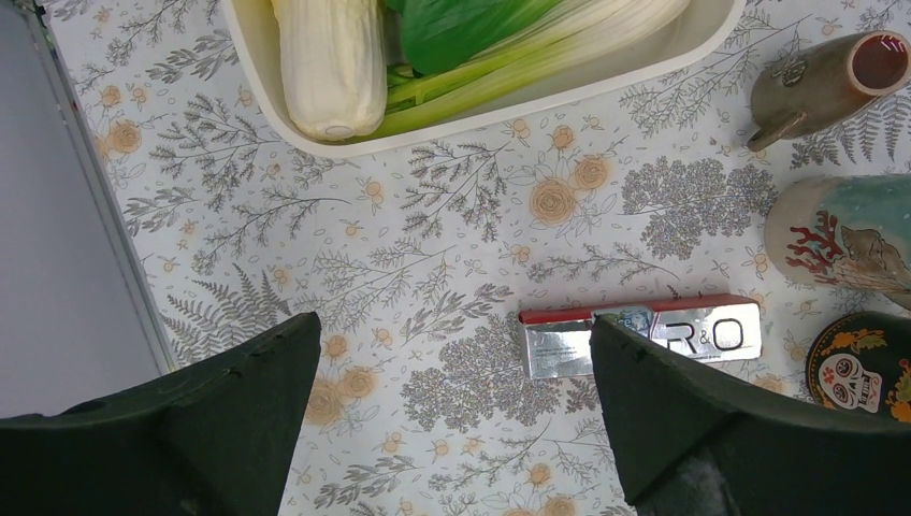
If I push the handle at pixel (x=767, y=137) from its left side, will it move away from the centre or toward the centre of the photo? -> Away from the centre
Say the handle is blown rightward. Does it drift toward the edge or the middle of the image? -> The edge
